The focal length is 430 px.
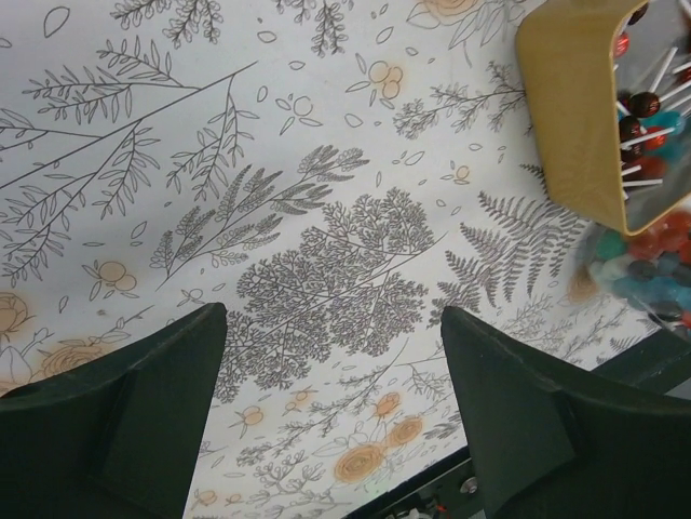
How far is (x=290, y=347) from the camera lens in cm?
23.4

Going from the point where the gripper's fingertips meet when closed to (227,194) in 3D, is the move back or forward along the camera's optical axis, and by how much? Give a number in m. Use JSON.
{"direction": "forward", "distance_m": 0.032}

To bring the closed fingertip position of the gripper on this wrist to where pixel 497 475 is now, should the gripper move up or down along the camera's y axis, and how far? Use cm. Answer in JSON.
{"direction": "down", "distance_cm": 3.2}

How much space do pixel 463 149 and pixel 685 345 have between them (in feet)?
1.267

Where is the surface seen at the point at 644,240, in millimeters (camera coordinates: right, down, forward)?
(187, -14, 254)

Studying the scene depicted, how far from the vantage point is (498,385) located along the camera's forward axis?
0.324 feet

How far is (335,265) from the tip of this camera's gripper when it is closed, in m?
0.072

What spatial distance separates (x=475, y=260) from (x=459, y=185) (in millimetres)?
53

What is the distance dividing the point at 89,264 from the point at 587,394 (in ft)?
0.587

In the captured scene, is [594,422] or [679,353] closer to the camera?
[594,422]

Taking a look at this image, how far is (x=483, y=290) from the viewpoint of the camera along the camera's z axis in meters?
0.271

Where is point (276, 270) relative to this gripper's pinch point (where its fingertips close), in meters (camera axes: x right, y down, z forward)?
(-0.028, -0.014, 0.059)

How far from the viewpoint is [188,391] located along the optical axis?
11.5cm

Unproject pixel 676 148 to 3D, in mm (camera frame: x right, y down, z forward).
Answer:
(203, -69, 250)

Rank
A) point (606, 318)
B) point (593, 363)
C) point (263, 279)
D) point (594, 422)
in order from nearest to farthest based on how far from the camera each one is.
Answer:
point (594, 422), point (263, 279), point (606, 318), point (593, 363)

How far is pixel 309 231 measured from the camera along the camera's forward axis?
20.5cm

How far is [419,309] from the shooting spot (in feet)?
0.846

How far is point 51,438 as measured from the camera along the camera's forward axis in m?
0.061

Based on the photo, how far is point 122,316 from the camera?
7.46 inches

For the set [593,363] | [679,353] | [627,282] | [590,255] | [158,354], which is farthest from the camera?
[679,353]

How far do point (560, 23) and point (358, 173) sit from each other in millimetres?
105

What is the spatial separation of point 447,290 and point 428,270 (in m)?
0.023

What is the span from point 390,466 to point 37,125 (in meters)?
0.308

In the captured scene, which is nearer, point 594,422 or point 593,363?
point 594,422

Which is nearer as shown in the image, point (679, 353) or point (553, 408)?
point (553, 408)

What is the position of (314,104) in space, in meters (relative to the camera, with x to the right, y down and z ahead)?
(-0.009, -0.067, 0.178)

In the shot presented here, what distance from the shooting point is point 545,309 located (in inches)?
12.08
